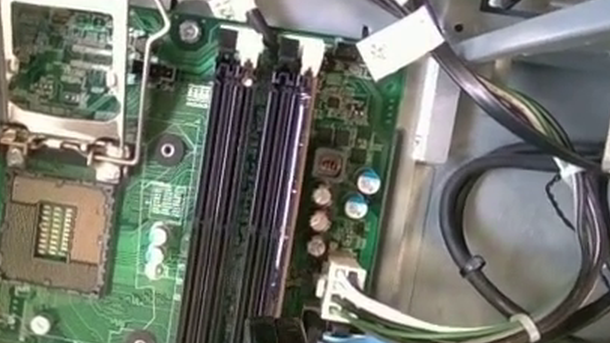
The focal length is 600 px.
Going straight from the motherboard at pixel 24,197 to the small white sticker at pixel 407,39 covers 145mm.
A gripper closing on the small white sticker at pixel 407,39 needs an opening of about 13mm.
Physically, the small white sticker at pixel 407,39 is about 24mm in length.
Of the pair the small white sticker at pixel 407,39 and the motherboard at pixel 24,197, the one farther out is the motherboard.
